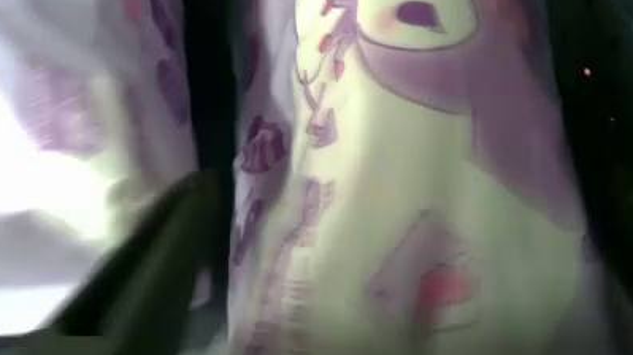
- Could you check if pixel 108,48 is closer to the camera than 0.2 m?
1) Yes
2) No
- 1
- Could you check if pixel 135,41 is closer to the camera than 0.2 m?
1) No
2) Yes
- 2
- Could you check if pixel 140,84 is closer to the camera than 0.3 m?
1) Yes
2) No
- 1
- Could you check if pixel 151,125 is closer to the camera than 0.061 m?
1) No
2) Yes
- 1
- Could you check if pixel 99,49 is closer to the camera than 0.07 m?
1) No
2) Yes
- 1
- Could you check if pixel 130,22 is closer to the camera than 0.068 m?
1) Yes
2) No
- 2
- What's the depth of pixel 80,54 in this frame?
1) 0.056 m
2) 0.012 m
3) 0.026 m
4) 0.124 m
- 4
